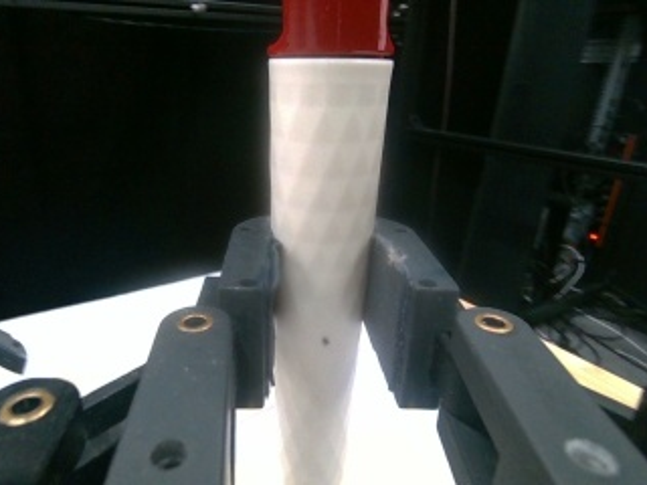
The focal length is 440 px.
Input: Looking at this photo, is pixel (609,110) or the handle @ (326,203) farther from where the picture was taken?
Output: pixel (609,110)
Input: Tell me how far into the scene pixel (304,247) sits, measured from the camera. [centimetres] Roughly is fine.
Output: 9 centimetres
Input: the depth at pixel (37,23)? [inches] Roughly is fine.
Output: 34 inches
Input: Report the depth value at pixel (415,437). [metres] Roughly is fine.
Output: 0.31 metres
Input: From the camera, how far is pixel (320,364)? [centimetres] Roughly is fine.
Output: 10 centimetres
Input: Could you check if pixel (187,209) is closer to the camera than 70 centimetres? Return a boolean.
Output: false
